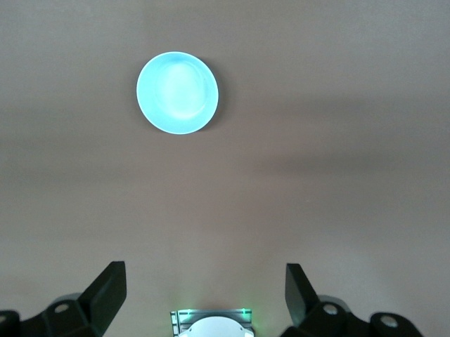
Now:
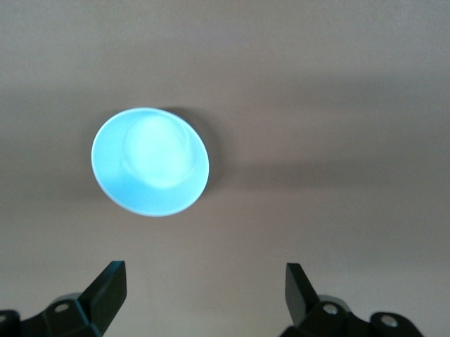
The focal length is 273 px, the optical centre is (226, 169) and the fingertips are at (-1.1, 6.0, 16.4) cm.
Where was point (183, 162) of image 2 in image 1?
[197, 100]
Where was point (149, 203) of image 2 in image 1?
[171, 128]
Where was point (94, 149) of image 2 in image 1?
[138, 83]
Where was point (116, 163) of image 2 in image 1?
[150, 97]
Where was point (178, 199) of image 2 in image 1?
[193, 125]
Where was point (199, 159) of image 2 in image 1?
[210, 95]
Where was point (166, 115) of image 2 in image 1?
[190, 62]
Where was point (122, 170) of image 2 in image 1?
[153, 103]
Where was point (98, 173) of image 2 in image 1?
[139, 99]
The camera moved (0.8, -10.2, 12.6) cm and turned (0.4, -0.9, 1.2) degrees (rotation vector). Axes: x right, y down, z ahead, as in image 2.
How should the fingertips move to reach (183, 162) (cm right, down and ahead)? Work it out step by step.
In image 1: (197, 100)
Lens distortion: small
With the camera's turn undone = (197, 100) rotated by (-0.4, 0.9, -1.2) degrees = (200, 103)
Shift in y = 103 - 162 = -59 px
Pixels from centre = 103 - 169 = -66 px
Depth = (focal length * move down - pixels from centre * move ahead) / shift = (273 * (-10.2) - (-66) * 12.6) / (-59) = (-2784.6 - (-831.6)) / (-59) = -1953 / (-59) = 33.1 cm
Right of the camera = (x - centre x) * depth / focal length = (183 - 226) * 33.1 / 273 = -5.2 cm
Down from the camera = (y - centre y) * depth / focal length = (162 - 169) * 33.1 / 273 = -0.8 cm
Offset = (right, down, depth) - fingertips = (-5.2, -0.8, 33.1) - (-1.1, 6.0, 16.4) = (-4.1, -6.8, 16.7) cm
Between the fingers? no
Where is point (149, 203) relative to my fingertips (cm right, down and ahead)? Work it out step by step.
In image 1: (171, 128)
Lens distortion: small
With the camera's turn undone = (171, 128) rotated by (-0.4, 0.9, -1.2) degrees = (175, 131)
Shift in y = 131 - 203 = -72 px
Pixels from centre = 131 - 169 = -38 px
Depth = (focal length * move down - pixels from centre * move ahead) / shift = (273 * (-10.2) - (-38) * 12.6) / (-72) = (-2784.6 - (-478.8)) / (-72) = -2305.8 / (-72) = 32.0 cm
Right of the camera = (x - centre x) * depth / focal length = (149 - 226) * 32.0 / 273 = -9.0 cm
Down from the camera = (y - centre y) * depth / focal length = (203 - 169) * 32.0 / 273 = 4.0 cm
Offset = (right, down, depth) - fingertips = (-9.0, 4.0, 32.0) - (-1.1, 6.0, 16.4) = (-7.9, -2.0, 15.6) cm
Between the fingers? no
